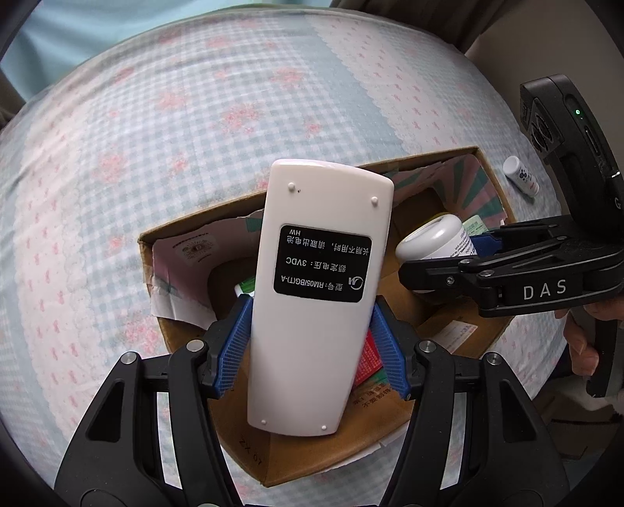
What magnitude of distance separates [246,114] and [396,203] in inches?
8.04

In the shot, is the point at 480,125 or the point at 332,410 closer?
the point at 332,410

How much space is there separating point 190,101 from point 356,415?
1.232 ft

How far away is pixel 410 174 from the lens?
0.184 metres

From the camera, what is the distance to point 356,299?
0.100m

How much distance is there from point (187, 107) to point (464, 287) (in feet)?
1.094

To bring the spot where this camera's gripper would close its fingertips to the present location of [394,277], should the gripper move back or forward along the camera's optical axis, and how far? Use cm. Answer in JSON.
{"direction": "forward", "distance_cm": 11.2}

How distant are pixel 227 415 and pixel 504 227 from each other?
240 mm

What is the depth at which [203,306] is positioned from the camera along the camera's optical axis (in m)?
0.162

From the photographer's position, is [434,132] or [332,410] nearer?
[332,410]

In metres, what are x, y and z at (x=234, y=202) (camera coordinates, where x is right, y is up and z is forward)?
(-0.043, 0.020, 0.128)

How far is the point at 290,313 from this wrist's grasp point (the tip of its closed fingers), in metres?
0.033

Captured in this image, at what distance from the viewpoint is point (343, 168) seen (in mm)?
98

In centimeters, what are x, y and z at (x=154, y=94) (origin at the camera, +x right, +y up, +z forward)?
(-22.0, 20.2, 23.7)

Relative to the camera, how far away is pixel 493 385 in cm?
4.8

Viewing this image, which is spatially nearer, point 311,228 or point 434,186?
point 311,228

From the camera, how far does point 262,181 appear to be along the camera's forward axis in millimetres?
238

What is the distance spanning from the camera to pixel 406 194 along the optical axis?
23.8 centimetres

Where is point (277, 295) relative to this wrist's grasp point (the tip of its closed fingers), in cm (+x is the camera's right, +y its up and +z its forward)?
(-1.4, 1.1, -3.3)

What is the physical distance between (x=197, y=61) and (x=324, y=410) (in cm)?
44.3

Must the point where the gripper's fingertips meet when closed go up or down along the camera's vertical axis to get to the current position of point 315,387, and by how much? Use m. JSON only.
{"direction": "down", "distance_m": 0.039}

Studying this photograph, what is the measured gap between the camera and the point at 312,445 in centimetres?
11.7

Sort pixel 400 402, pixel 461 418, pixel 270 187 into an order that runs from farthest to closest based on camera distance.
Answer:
1. pixel 461 418
2. pixel 400 402
3. pixel 270 187

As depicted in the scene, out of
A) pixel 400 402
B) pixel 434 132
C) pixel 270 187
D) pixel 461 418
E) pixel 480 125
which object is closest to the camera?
pixel 270 187

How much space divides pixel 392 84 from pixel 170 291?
1.417 feet

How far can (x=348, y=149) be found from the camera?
27.1 cm

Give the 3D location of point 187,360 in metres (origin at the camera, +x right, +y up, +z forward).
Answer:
(-0.040, -0.040, 0.063)
